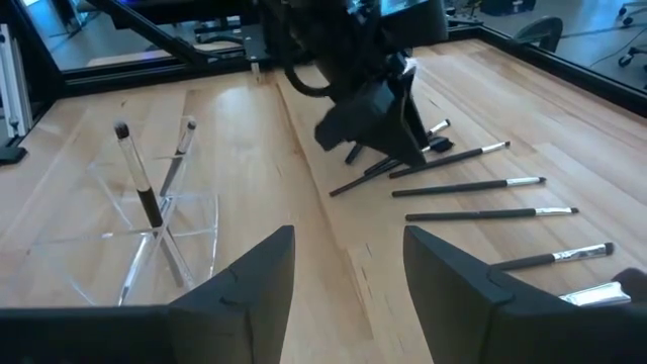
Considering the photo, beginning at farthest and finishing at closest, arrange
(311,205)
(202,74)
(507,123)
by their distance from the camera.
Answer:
1. (202,74)
2. (507,123)
3. (311,205)

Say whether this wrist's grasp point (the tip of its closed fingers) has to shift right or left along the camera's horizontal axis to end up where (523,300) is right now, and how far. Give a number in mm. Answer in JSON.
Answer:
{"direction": "right", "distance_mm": 27}

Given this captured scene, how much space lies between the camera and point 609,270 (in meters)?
0.227

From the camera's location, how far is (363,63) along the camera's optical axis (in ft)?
0.867

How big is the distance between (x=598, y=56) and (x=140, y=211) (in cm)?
338.8

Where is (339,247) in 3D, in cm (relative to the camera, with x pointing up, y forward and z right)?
(-4.9, 25.6, 1.4)

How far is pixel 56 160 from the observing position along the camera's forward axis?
0.370 m

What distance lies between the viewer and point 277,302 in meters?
0.077

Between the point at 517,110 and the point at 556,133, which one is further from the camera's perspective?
the point at 517,110

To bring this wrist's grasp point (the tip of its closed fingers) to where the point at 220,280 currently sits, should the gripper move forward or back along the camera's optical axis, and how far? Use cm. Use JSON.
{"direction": "back", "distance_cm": 4.2}

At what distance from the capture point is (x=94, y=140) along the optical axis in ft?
1.313

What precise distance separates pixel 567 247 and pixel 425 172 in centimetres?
12.7

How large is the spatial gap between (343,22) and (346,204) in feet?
0.487

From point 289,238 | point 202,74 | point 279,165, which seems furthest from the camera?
point 202,74

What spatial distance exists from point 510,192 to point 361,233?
5.58 inches

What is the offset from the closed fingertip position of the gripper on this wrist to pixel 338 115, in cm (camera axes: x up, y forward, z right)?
(6.6, 12.1, 0.2)

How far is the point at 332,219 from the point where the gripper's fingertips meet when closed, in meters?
0.169

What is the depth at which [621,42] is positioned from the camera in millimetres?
2697

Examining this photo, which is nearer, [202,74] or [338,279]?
[338,279]

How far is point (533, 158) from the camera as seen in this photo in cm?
32.6

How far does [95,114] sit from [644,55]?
346.3 centimetres

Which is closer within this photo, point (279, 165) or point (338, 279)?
point (338, 279)

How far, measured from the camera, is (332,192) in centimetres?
30.1

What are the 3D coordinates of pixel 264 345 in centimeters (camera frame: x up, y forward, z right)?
(-3.3, 6.8, -1.2)

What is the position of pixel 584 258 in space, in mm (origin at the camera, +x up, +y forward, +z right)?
(-54, 235, 191)

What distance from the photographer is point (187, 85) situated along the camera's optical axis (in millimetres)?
507

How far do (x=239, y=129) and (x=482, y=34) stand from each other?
1.588 feet
